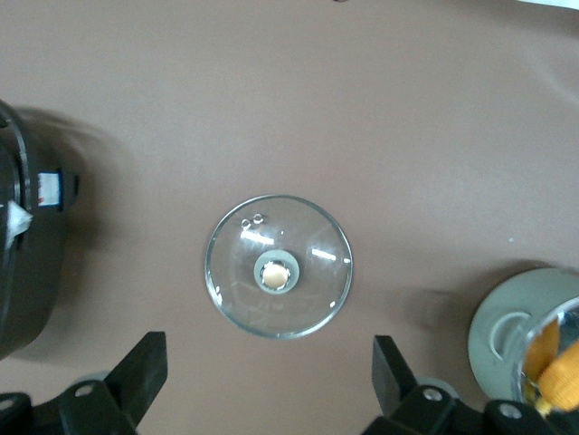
| distance from camera to the pot | 47.2 centimeters |
| the lid distance from lens | 58.0 centimeters |
| the lid width (real) | 24.2 centimeters |
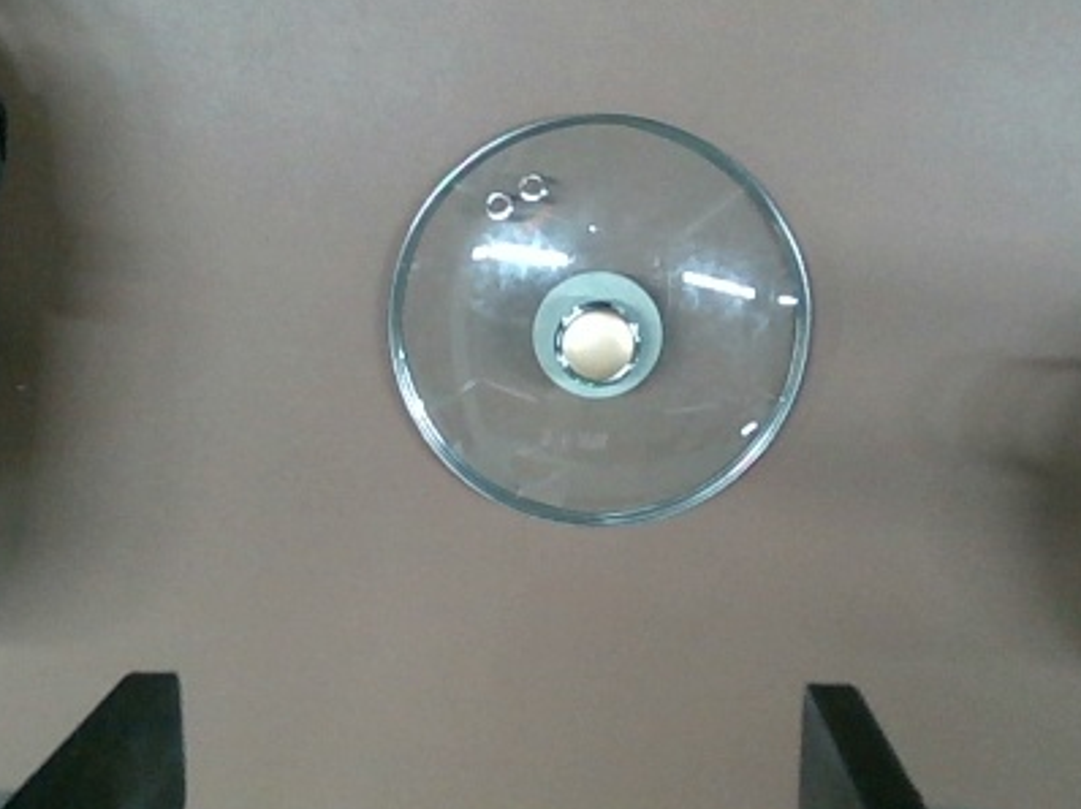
| distance from camera to the lid | 55.6 centimeters |
